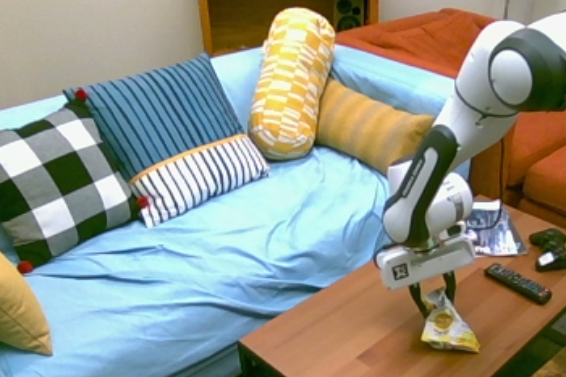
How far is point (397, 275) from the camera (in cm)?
128.8
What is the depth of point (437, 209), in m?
1.118
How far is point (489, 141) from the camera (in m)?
0.990
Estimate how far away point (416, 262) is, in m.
1.291
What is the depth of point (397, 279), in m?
1.291
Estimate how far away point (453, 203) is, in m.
1.138
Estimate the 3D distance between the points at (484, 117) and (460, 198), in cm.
21.6
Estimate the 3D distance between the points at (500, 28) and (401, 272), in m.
0.536
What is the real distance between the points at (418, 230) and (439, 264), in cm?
22.2
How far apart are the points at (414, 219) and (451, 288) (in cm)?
29.9
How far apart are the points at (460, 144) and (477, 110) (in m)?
0.059
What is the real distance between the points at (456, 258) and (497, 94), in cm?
44.8
